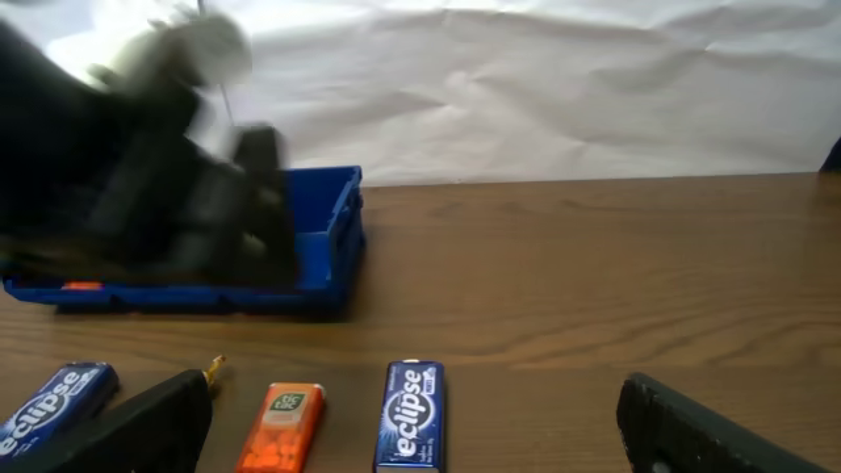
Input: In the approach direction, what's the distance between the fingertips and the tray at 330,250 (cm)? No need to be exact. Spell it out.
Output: Twenty-three centimetres.
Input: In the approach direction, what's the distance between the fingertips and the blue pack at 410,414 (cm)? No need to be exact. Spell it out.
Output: Eleven centimetres.
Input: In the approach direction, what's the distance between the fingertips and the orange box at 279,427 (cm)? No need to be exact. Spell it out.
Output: Ten centimetres.
